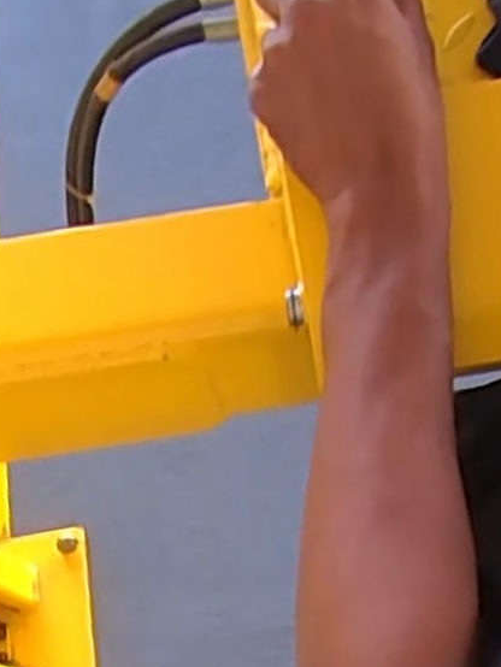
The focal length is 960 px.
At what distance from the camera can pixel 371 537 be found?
381mm

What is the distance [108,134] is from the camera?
83.1 centimetres

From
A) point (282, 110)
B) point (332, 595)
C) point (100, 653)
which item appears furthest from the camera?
point (100, 653)

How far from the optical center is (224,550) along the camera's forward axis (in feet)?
5.16

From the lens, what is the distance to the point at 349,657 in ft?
1.17

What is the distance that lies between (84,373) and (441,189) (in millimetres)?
219

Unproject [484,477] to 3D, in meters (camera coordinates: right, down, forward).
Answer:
(0.133, 0.082, 0.536)

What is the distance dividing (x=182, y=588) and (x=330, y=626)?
122.5 cm

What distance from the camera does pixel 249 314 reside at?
1.754 ft

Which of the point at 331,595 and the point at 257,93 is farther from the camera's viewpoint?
the point at 257,93

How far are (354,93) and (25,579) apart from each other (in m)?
1.28

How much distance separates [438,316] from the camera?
420mm

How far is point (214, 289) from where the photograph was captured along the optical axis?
541 mm

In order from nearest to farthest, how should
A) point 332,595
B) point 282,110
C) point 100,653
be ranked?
point 332,595
point 282,110
point 100,653

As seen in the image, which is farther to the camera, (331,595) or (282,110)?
(282,110)

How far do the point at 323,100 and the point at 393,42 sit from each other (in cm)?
4.4

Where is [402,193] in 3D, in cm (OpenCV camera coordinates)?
(7.0, -6.4, 44.1)

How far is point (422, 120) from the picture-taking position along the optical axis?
453 millimetres

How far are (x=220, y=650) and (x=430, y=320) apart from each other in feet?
3.85

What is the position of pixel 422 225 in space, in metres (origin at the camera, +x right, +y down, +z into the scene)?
(0.078, -0.049, 0.436)

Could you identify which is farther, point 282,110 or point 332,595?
point 282,110

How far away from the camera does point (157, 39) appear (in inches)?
30.24

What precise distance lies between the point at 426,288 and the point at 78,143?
0.54m
